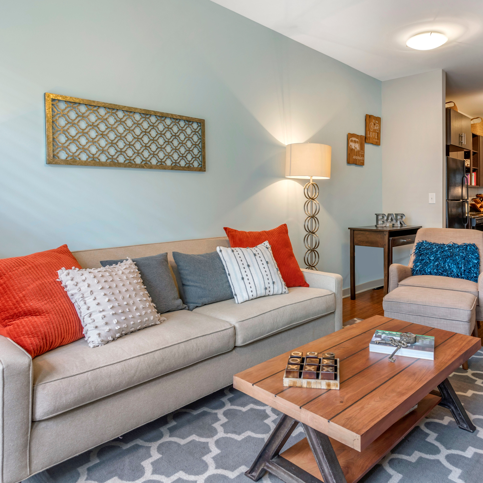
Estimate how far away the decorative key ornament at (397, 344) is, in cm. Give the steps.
Opposite edges: (388, 359), (416, 334)
Real size ≈ 16.7 cm
Size in the image = sqrt((416 - 388)^2 + (359 - 334)^2) = 38 px
Focal length ≈ 410 px
Depth = focal length * real size / size in the image = 410 * 16.7 / 38 = 180.2 cm
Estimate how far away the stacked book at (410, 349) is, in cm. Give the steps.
Opposite edges: (371, 340), (434, 348)
Real size ≈ 28.5 cm
Size in the image = sqrt((434 - 371)^2 + (348 - 340)^2) = 64 px
Depth = focal length * real size / size in the image = 410 * 28.5 / 64 = 182.6 cm
